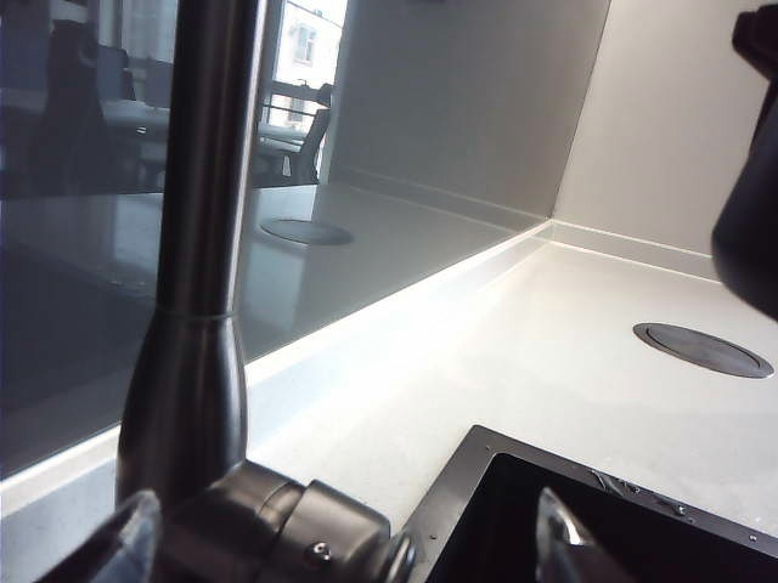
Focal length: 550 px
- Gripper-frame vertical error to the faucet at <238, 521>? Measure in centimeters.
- down by 6.1 centimeters
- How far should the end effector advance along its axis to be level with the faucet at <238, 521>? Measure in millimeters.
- 47 millimeters
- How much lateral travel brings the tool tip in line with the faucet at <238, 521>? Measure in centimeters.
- left by 3.9 centimeters
